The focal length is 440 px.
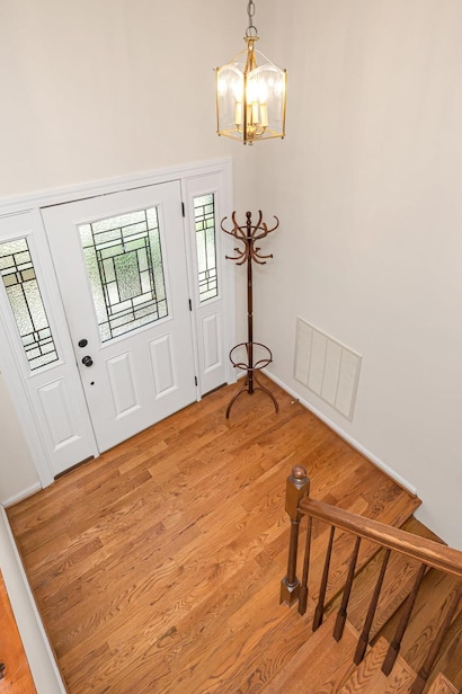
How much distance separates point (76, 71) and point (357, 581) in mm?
3441

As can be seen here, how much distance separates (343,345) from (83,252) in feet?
6.36

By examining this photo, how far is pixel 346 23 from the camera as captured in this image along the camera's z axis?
7.46 ft

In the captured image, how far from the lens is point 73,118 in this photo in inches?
96.1

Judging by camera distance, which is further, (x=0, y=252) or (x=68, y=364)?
(x=68, y=364)

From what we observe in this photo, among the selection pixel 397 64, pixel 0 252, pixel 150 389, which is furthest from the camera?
pixel 150 389

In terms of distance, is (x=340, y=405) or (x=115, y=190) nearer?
(x=115, y=190)

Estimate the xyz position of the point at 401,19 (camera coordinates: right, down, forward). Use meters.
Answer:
(0.89, -1.70, 2.02)

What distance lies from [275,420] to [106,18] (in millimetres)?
3149

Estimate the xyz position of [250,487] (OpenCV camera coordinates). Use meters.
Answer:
(0.15, 0.97, 3.41)

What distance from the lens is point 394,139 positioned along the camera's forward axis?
7.62 ft

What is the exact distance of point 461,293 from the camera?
7.68ft

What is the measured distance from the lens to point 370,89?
2321mm

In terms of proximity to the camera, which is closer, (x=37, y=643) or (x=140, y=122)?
(x=37, y=643)

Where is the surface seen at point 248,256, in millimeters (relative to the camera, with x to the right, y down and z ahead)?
(144, -743, 3449)

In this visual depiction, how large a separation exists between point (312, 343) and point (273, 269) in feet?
2.29

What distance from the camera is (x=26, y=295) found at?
2.77 metres

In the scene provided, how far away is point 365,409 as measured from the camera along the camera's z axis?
133 inches

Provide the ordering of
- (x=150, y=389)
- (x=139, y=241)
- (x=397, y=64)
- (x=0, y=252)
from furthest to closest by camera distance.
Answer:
(x=150, y=389), (x=139, y=241), (x=0, y=252), (x=397, y=64)

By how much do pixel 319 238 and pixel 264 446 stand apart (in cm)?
171

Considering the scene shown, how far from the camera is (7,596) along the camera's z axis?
1587 millimetres

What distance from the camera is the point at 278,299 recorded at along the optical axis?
12.4 feet

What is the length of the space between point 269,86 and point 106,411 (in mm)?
2673
